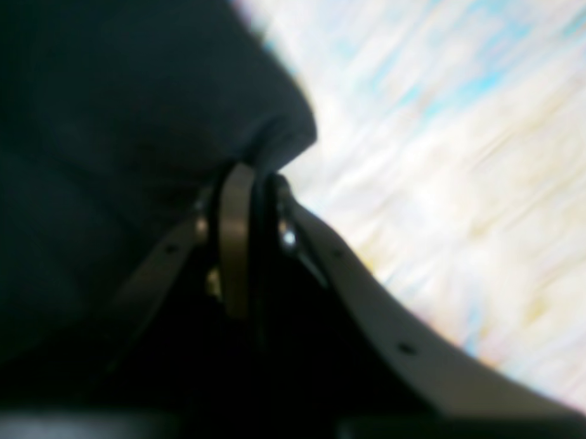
Who's closer to the camera, the point at 111,158 or the point at 477,170? Answer: point at 111,158
What distance separates the point at 505,291 from the camera (centimetres)? Answer: 15
Give me the depth of the point at 104,182. [centimetres] Answer: 13
Based on this photo, what's the distance between the point at 477,170 and the point at 362,41 (centimetres)? Answer: 7
How far do you reckon the point at 505,291 is from the point at 528,63 (centimetres)? Answer: 10
I'm wondering how far the point at 111,158 is from the point at 391,153. [centimetres] Answer: 12
